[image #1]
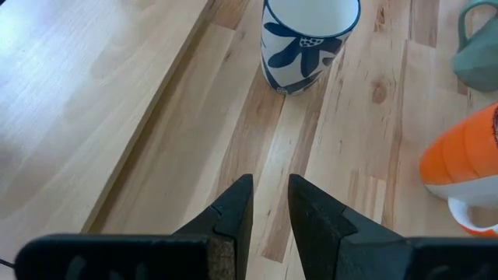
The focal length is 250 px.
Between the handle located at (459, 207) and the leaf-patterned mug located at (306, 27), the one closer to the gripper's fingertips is the leaf-patterned mug.
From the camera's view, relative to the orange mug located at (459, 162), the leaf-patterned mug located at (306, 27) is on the left.
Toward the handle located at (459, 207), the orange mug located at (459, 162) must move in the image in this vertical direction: down.
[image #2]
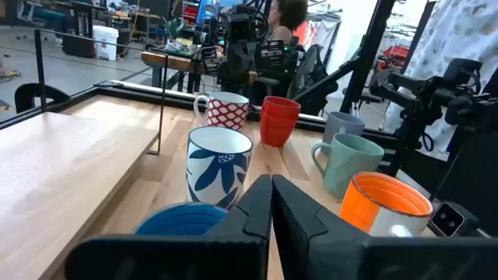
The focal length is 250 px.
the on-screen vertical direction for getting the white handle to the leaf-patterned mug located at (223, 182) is up
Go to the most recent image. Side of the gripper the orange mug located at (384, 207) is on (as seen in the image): right
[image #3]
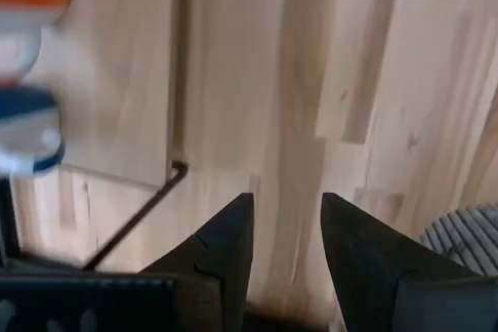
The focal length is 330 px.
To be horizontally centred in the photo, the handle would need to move right.
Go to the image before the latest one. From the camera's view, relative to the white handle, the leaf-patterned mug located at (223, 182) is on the left.
